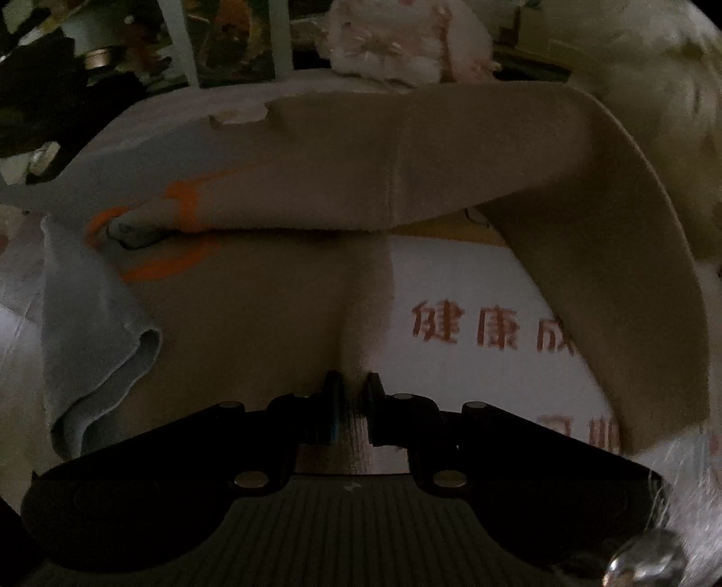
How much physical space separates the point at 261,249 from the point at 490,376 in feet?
0.472

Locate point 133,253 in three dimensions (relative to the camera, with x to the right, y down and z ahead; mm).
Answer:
(-142, -31, 188)

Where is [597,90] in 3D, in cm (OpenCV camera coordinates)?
(23.2, -19.5, 20.2)

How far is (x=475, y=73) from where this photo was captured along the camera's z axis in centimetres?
29.6

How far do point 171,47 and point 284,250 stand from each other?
617 millimetres

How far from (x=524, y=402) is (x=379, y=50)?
387 millimetres

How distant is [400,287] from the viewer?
196 mm

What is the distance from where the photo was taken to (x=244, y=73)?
39.8 centimetres

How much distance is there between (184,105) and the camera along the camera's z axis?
41.3 cm

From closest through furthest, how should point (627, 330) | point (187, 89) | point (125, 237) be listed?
point (627, 330) → point (125, 237) → point (187, 89)

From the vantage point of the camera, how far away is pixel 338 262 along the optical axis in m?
0.180

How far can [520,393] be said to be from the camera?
0.155 metres

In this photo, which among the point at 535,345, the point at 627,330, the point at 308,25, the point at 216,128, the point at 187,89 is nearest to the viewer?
the point at 627,330

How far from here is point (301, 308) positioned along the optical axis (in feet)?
0.542

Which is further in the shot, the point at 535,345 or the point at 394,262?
the point at 394,262

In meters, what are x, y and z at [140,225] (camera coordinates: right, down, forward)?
(-0.138, -0.050, 0.188)

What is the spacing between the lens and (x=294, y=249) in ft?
0.613

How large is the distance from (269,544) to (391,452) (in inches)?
3.87

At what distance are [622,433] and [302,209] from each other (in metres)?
0.226

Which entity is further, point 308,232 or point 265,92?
point 265,92

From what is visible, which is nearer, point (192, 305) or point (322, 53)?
point (192, 305)

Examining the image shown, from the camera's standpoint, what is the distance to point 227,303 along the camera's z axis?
168 millimetres

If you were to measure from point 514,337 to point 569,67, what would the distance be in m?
0.435
